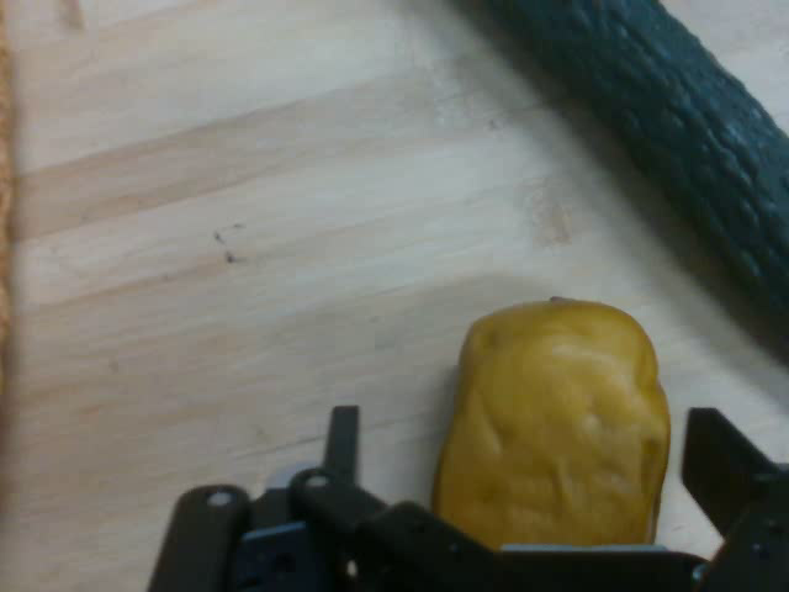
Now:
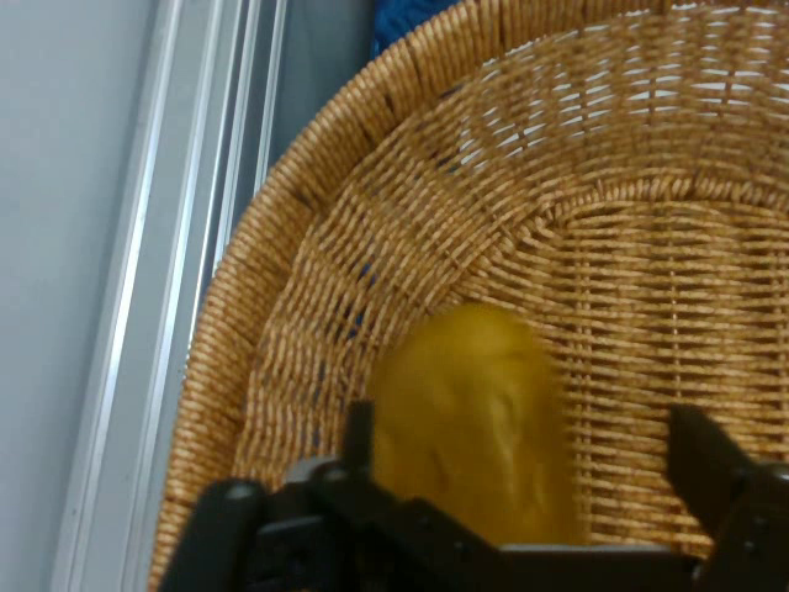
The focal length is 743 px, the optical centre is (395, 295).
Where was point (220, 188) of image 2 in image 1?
out of view
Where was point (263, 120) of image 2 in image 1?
out of view
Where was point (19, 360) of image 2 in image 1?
out of view
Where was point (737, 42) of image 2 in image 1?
out of view
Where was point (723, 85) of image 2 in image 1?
out of view
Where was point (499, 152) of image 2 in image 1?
out of view
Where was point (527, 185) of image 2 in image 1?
out of view
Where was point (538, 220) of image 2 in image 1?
out of view
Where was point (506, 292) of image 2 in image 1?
out of view
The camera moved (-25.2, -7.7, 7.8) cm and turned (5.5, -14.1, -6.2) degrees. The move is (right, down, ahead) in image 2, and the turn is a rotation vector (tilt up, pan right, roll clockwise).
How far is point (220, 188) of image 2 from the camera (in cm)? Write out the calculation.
Match in image 1: out of view, so can't triangulate
Depth ≈ 39.4 cm
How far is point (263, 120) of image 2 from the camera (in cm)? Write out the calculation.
Match in image 1: out of view, so can't triangulate
Depth ≈ 46.0 cm
